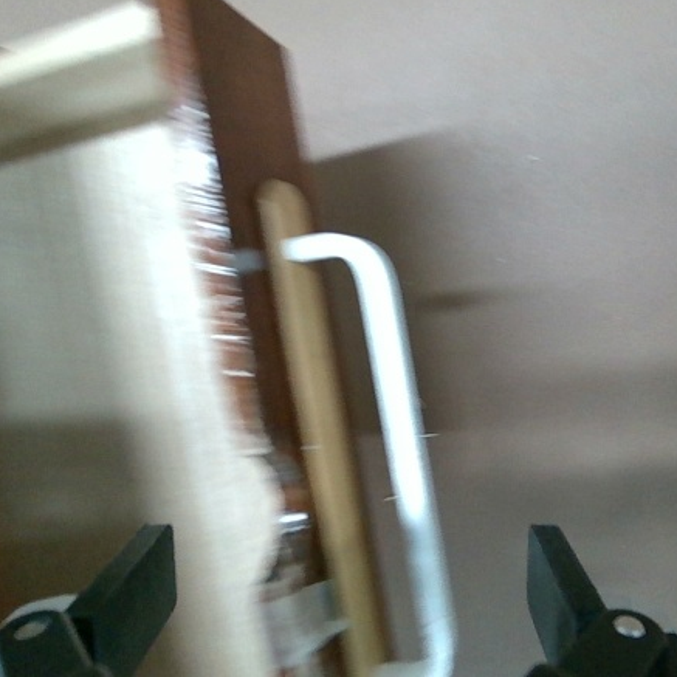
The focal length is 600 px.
Q1. I need to center on the handle. Shift left or right?
A1. right

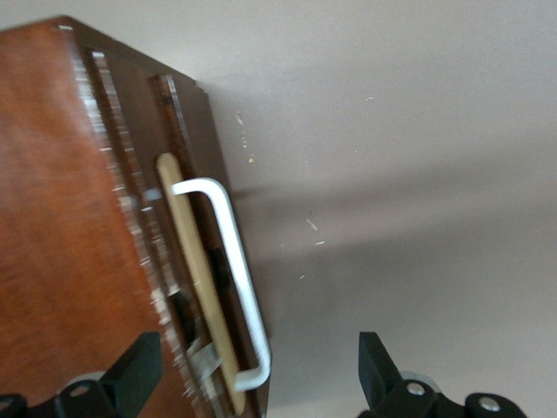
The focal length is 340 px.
Q2. I need to center on the handle. Shift left or right?
A2. left

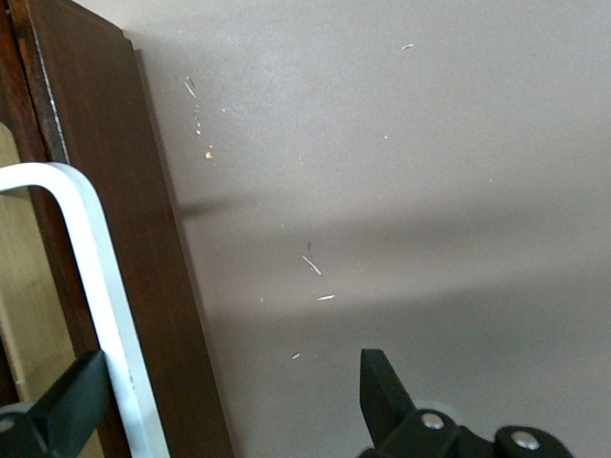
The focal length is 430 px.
Q3. I need to center on the white bar handle. Shift left or right?
A3. left

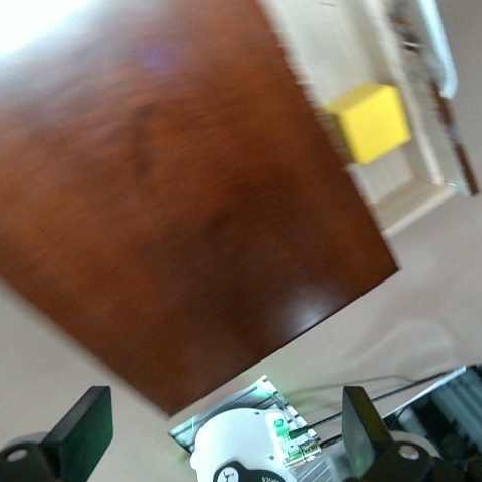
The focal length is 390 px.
Q4. I need to center on the yellow block. Shift left or right?
A4. right

